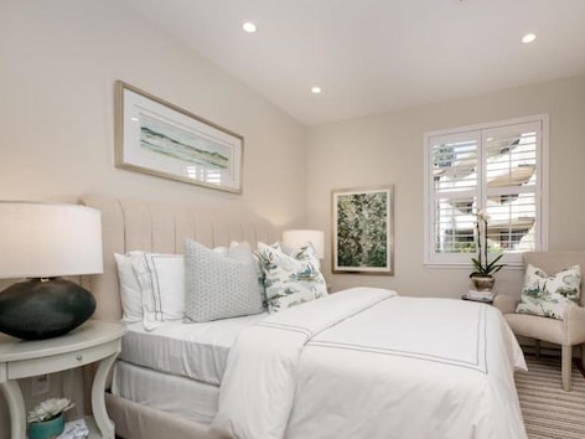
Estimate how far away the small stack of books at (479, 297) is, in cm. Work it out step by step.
Endpoints: (462, 295), (495, 298)
Physical size ≈ 30.6 cm
Apparent size = √((495 − 462)² + (298 − 295)²) = 33 px
Focal length ≈ 330 px
Distance from the camera = focal length × physical size / apparent size = 330 × 30.6 / 33 = 306.0 cm
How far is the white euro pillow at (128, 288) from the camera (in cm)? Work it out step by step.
Endpoints: (125, 254), (134, 322)
Physical size ≈ 40.1 cm
Apparent size = √((134 − 125)² + (322 − 254)²) = 69 px
Distance from the camera = focal length × physical size / apparent size = 330 × 40.1 / 69 = 191.8 cm
